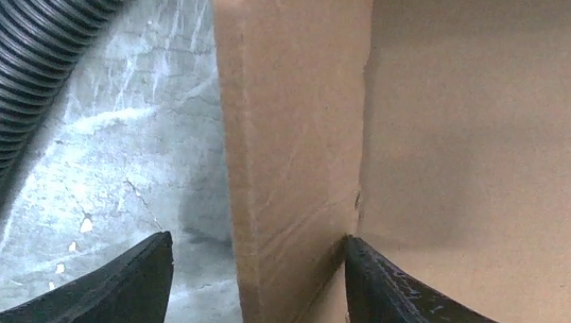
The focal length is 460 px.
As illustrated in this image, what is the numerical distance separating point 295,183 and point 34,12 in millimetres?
78

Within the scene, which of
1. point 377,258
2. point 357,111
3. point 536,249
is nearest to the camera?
point 377,258

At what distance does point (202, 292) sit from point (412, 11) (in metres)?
0.12

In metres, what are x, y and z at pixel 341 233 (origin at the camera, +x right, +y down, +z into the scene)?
(0.018, 0.023, 0.147)

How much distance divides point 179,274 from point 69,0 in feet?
0.32

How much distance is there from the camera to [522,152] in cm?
15.5

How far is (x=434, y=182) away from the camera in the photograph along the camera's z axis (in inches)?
6.16

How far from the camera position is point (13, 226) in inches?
6.12

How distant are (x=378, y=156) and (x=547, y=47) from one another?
2.39 inches

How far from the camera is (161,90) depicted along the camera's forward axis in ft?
0.47

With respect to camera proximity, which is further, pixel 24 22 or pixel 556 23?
pixel 556 23

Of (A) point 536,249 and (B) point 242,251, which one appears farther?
(A) point 536,249

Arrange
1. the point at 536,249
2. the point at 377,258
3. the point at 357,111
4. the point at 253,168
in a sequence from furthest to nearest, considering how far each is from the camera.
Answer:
the point at 536,249, the point at 357,111, the point at 377,258, the point at 253,168

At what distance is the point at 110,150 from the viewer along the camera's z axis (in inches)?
5.87

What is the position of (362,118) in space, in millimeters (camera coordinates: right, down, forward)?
(24, -13, 146)

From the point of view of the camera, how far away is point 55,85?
0.13 m

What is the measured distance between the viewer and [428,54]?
14.3 cm

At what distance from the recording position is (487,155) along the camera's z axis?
155 millimetres

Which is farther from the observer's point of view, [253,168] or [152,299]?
[152,299]

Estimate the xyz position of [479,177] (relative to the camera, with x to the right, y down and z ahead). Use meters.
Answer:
(0.066, 0.006, 0.158)

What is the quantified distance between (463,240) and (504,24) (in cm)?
7.4

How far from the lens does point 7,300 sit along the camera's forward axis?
6.48 inches

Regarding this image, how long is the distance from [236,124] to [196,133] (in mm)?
60
